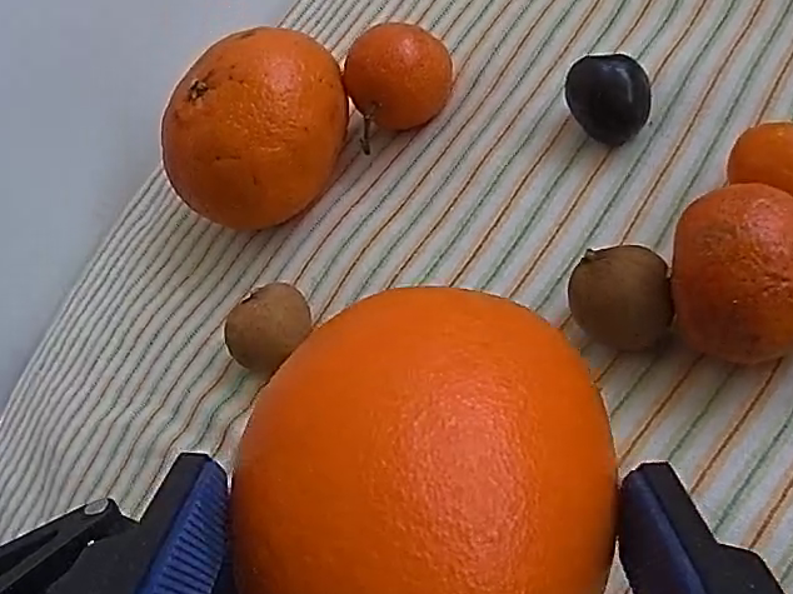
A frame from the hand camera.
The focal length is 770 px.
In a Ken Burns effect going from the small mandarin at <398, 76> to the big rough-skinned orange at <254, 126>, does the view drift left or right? left
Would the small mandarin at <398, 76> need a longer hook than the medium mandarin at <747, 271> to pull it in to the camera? yes
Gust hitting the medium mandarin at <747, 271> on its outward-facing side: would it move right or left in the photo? left
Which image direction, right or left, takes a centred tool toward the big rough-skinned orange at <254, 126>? left
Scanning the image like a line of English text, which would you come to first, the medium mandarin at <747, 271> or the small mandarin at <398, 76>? the small mandarin
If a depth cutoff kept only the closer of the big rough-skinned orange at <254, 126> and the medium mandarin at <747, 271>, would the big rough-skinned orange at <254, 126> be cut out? yes
